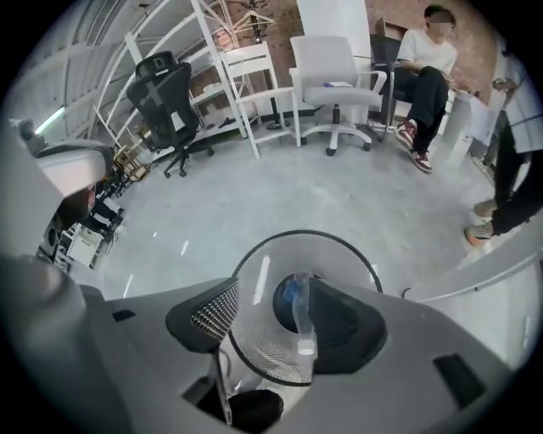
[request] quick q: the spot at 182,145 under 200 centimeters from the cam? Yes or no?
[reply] yes
